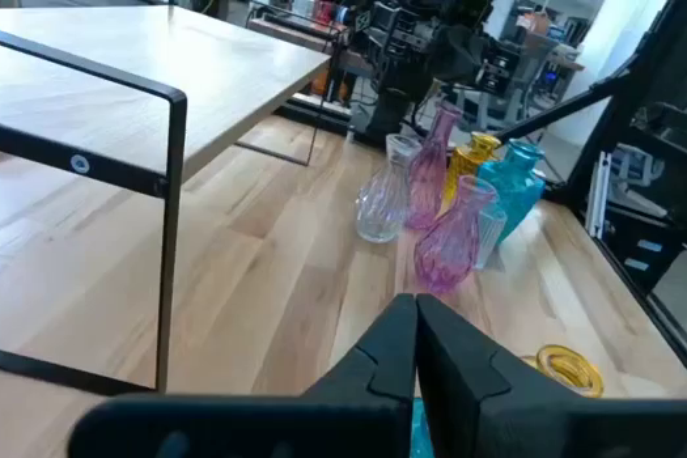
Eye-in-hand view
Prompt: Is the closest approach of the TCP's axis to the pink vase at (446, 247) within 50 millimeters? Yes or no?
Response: No.

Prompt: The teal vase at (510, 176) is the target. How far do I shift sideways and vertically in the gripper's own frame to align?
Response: 143 millimeters to the right and 46 millimeters down.

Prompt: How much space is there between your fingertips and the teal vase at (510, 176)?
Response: Roughly 430 millimeters.

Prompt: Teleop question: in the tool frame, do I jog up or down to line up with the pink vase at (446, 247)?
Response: Down.

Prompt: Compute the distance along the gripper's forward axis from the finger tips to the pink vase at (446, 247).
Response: Roughly 275 millimeters.

